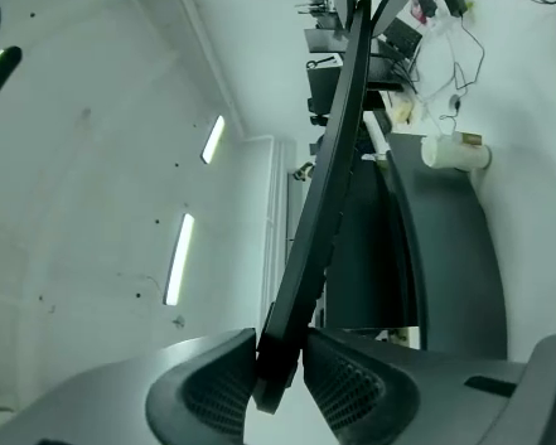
camera range to pixel [201, 301]: 3.210 m.
pixel [259, 90] z-depth: 3.541 m.
farther from camera (pixel [419, 248] vs pixel [425, 165]): Pixel [425, 165].
